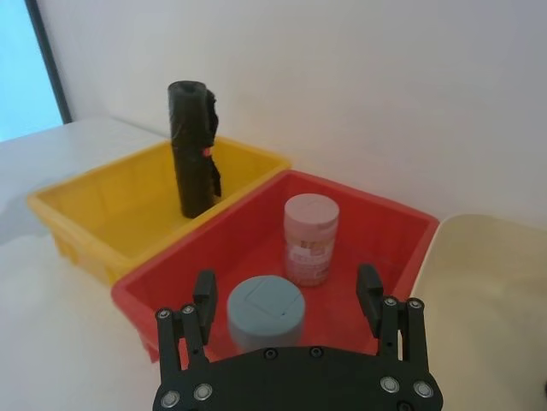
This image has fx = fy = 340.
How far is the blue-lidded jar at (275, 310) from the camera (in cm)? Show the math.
Physical span ≈ 4.7 cm
Opposite edges: (228, 316), (304, 307)
Apparent span = √((304 − 228)² + (316 − 307)²) = 77 px
Depth = focal length × physical span / apparent span = 340 × 4.7 / 77 = 20.8 cm
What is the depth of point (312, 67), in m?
0.423
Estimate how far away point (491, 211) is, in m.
0.383
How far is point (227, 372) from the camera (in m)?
0.107
